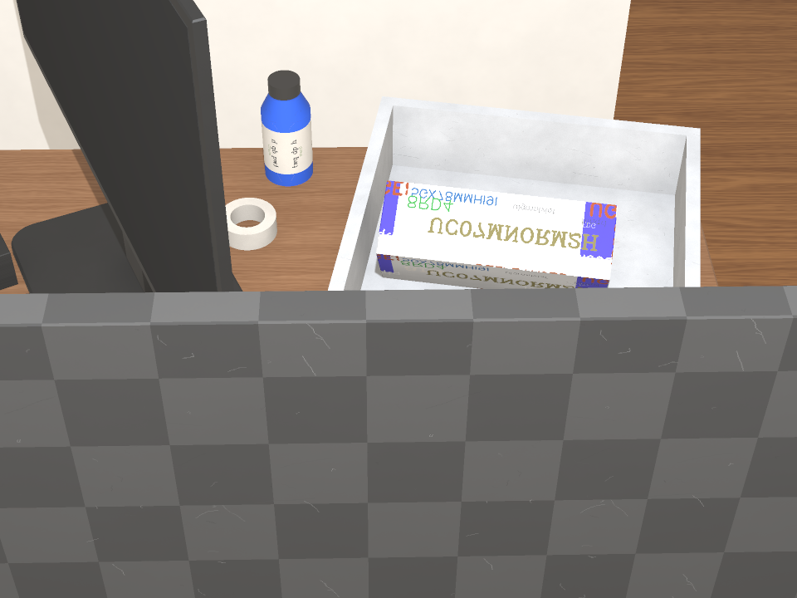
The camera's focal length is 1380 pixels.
[request] Report the depth value at the bottle at 286,130. Report lengths in m.
[reply] 1.29 m
[request] When you look at this photo, can you tell me which of the two, the monitor at 132,149 or the box at 493,238, is positioned farther away from the camera that took it?
[reply] the box
[request] distance from the box at 493,238 to the bottle at 286,130 (m)?
[reply] 0.24 m
[request] What's the camera's distance to point 127,238 (m)?
[reply] 1.15 m
[request] I need to know: is point 550,134 nearer the camera than point 507,52 is? (Y/N)
[reply] Y
[request] Find the depth of point 638,239. Report lengths in m.
[reply] 1.28 m
[request] Depth estimate for point 486,254, please. Report lengths in m.
[reply] 1.17 m
[request] Please report the distance between the lens and point 116,284. Report lengths in m.
[reply] 1.22 m
